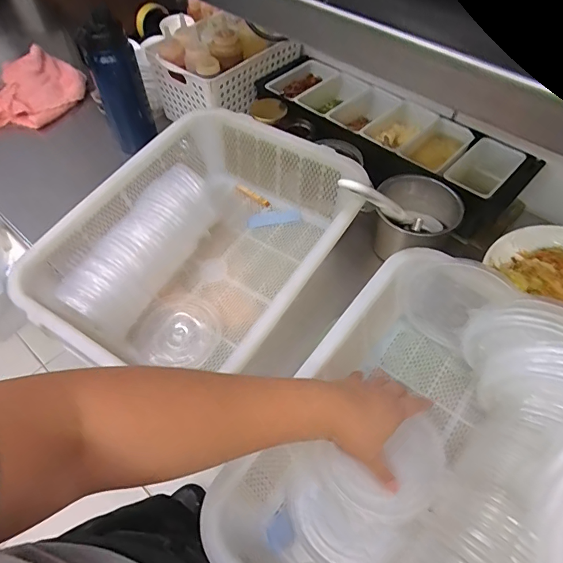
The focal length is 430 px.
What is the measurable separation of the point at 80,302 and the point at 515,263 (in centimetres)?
58.8

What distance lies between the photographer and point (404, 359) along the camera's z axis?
1.834 feet

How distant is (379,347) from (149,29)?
2.698 feet

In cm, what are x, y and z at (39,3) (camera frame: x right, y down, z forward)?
(-69.1, -79.5, 123.2)

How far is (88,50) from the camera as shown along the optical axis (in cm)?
66.1

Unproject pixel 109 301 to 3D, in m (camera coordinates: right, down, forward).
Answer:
(-0.218, 0.025, 0.546)

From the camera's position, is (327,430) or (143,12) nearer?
(327,430)

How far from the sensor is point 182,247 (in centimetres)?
60.5

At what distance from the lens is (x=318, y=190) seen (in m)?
0.64

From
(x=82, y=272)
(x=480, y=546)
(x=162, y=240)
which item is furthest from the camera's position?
(x=162, y=240)

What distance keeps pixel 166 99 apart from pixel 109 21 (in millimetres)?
207

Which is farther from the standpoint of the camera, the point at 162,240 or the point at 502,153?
the point at 502,153

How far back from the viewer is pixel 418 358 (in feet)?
1.84

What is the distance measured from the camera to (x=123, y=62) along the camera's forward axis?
2.251ft

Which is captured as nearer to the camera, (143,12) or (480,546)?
(480,546)

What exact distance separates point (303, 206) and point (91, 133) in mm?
564

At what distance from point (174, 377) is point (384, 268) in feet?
0.97

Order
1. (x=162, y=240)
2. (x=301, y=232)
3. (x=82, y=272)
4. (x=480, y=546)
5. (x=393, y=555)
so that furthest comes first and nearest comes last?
(x=301, y=232) > (x=162, y=240) > (x=82, y=272) > (x=393, y=555) > (x=480, y=546)

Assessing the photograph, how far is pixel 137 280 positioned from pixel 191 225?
0.355 feet

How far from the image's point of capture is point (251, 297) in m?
0.61

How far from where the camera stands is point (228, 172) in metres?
0.73

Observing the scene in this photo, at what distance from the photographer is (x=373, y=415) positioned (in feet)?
1.33

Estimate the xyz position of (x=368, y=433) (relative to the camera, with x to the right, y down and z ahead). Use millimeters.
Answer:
(80, 140, 396)
